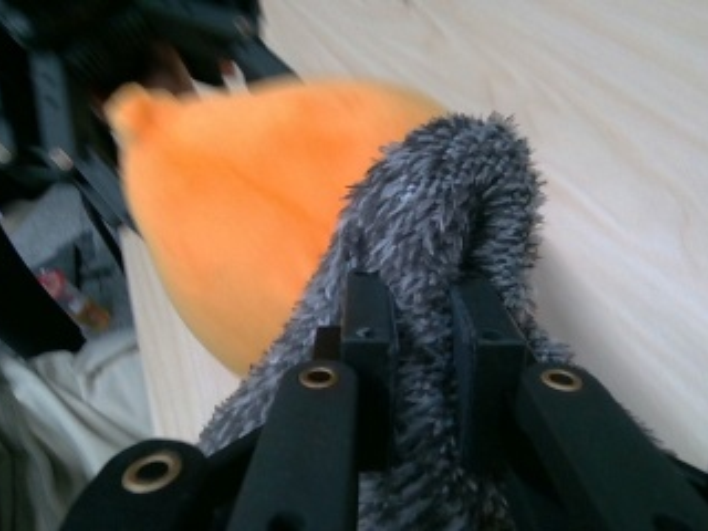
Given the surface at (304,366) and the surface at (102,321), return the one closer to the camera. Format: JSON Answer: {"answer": "surface at (304,366)"}
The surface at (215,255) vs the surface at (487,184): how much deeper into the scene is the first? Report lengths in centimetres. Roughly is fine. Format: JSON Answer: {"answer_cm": 3}
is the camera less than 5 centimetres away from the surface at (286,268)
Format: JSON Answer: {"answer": false}
